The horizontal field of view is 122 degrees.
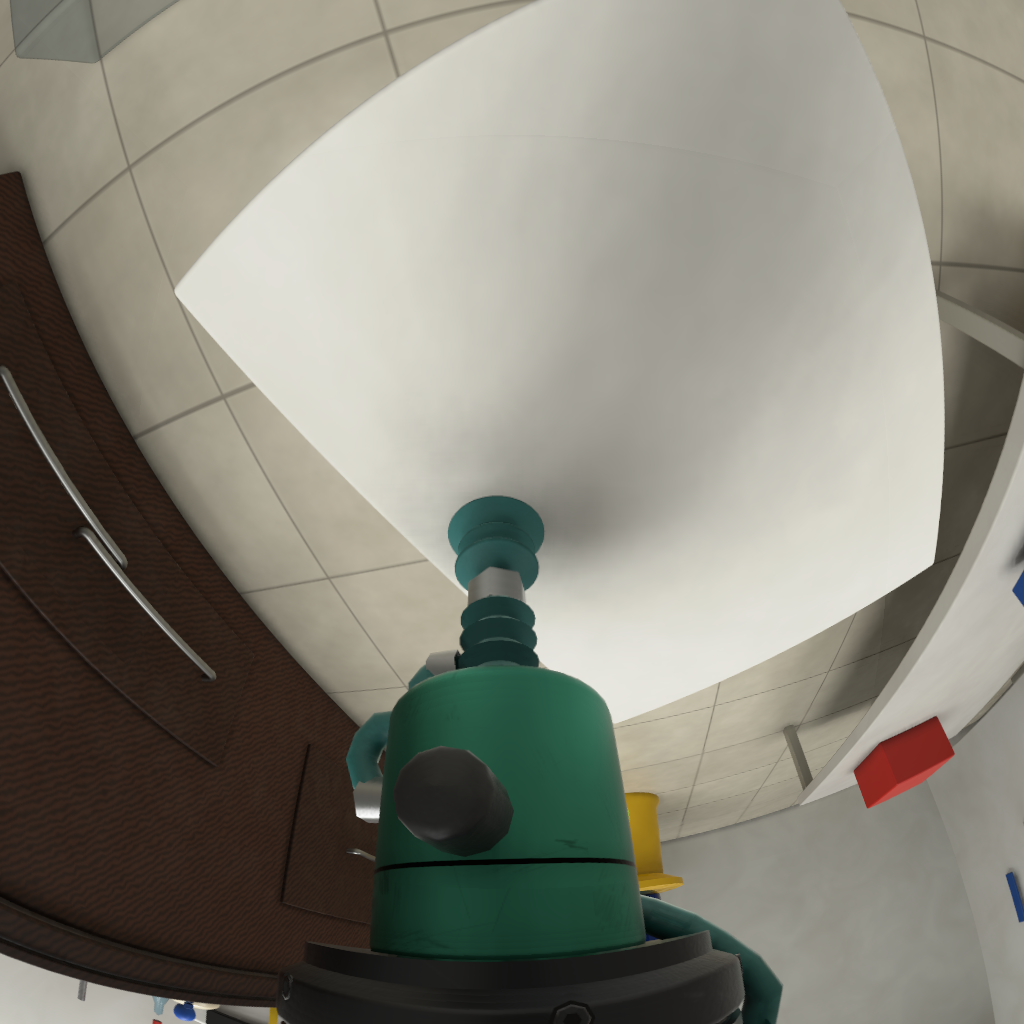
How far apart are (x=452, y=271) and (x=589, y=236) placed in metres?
0.027

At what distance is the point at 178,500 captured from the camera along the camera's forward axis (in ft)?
2.586

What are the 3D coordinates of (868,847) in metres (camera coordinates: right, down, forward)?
(2.412, 2.270, 2.036)

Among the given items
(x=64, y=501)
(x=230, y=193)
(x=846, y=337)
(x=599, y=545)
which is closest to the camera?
(x=846, y=337)

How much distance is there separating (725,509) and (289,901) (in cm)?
117.4

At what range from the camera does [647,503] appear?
119 mm

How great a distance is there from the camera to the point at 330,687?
46.61 inches

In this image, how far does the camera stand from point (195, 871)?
0.548 metres

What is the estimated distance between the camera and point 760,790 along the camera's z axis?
207.1 cm

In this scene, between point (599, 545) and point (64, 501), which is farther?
point (64, 501)

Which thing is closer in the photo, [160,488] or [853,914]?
[160,488]

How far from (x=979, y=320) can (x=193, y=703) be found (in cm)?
146.1

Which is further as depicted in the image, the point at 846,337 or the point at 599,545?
the point at 599,545

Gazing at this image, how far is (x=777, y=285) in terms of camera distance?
8.5 cm

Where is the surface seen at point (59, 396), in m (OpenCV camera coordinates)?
(-0.722, -0.184, 0.508)

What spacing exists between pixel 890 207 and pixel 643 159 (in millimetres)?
63

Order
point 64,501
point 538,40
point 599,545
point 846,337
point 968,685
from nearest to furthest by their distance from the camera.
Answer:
point 538,40, point 846,337, point 599,545, point 64,501, point 968,685

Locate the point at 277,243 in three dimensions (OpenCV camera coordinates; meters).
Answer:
(-0.046, -0.053, 0.076)

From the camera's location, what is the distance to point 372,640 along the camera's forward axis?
105.0 centimetres

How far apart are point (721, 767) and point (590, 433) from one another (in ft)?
7.045

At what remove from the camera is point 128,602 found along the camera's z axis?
61.4cm

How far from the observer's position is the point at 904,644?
4.112 ft

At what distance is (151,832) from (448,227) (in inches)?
36.20
